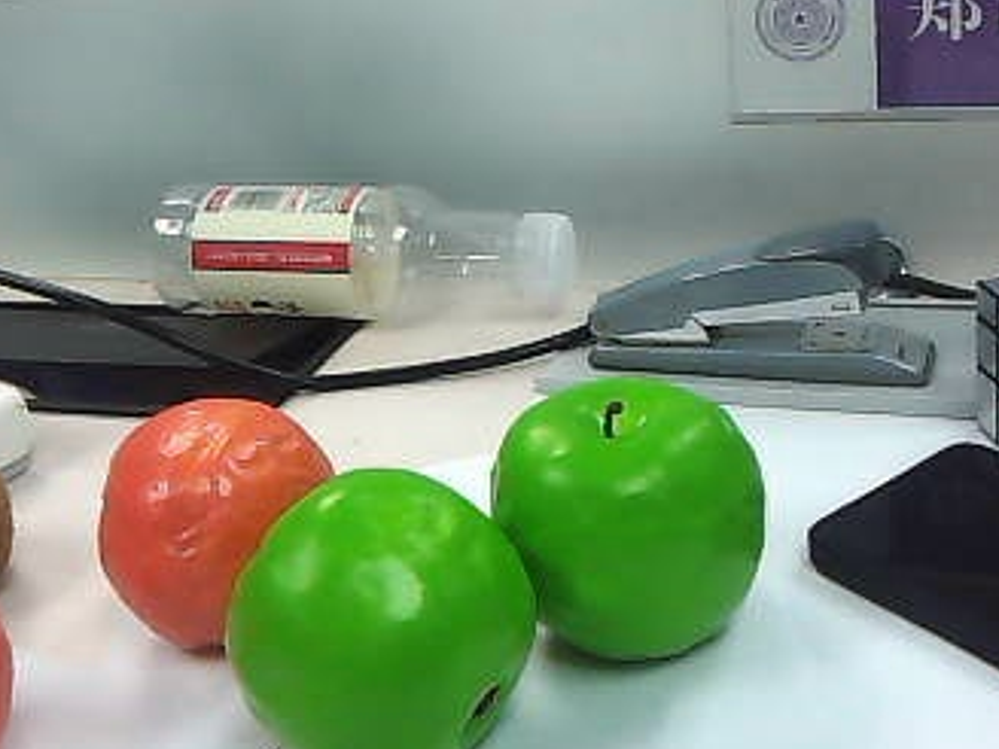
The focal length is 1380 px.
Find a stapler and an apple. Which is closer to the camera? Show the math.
Stapler: at (772, 309), depth ≈ 54.1 cm
Apple: at (622, 479), depth ≈ 37.3 cm
Compare the depths: 37.3 < 54.1
Closer to the camera: apple
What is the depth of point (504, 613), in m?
0.356
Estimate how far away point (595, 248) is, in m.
0.659
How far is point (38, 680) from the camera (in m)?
0.440
